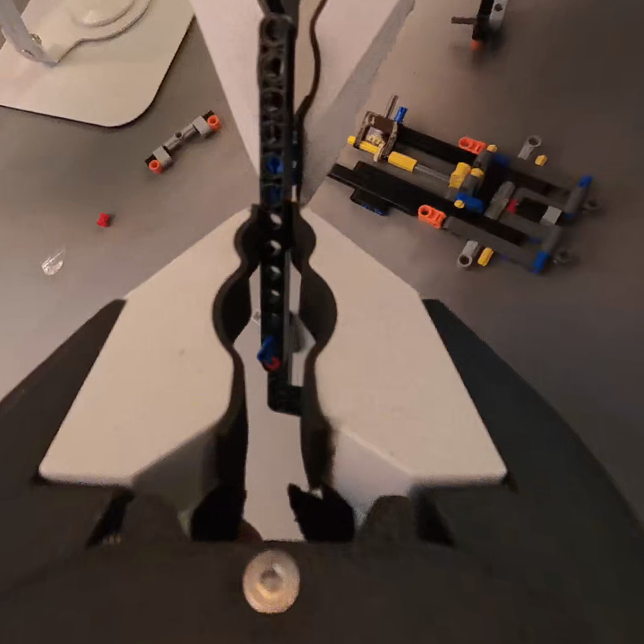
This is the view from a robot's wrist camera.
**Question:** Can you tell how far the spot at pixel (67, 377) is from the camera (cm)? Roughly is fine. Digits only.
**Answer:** 8

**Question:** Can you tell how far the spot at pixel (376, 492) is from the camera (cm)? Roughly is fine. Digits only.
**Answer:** 7

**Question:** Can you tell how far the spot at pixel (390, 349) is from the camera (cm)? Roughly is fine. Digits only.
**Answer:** 9

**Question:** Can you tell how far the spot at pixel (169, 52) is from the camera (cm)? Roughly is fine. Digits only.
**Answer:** 32

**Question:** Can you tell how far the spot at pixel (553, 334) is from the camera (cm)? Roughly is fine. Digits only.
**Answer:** 26

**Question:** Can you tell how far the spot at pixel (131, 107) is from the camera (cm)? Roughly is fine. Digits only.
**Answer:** 32

